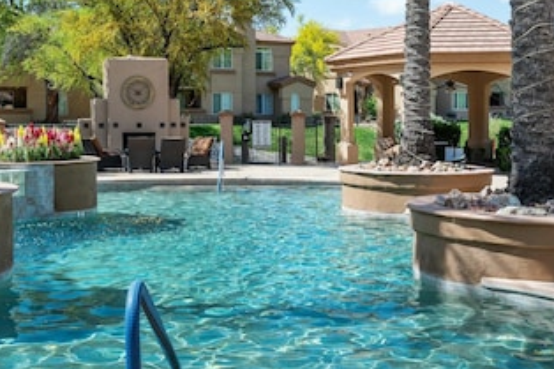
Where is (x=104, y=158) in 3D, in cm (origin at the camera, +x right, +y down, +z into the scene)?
(-539, -82, 2444)

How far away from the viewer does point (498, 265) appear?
893cm

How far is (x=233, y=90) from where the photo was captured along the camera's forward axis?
2363 inches

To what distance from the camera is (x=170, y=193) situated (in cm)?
1984

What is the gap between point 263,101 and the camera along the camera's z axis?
63102mm

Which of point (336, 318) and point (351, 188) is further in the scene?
point (351, 188)

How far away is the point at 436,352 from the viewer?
7.03 meters

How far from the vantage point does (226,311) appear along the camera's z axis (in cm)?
839

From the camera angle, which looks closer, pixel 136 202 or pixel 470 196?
pixel 470 196

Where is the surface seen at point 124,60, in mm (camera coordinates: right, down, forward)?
(-5019, -4049, 25430)

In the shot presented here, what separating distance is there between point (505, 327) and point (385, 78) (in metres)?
21.4

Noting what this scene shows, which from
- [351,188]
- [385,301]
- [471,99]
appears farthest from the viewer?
[471,99]

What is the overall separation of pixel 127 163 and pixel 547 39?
656 inches

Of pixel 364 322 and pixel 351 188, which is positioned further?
pixel 351 188

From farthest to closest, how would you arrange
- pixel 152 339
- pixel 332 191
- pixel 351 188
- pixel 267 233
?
1. pixel 332 191
2. pixel 351 188
3. pixel 267 233
4. pixel 152 339

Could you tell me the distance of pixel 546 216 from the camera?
8.95 metres

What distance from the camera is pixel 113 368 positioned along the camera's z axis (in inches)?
252

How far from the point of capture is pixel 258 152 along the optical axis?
102 feet

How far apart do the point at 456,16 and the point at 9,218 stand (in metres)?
18.6

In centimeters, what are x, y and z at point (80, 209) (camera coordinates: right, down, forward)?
(-388, 49, 1540)

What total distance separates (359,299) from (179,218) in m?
7.00

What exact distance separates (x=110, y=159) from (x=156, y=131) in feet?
7.41

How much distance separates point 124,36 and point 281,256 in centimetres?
2551
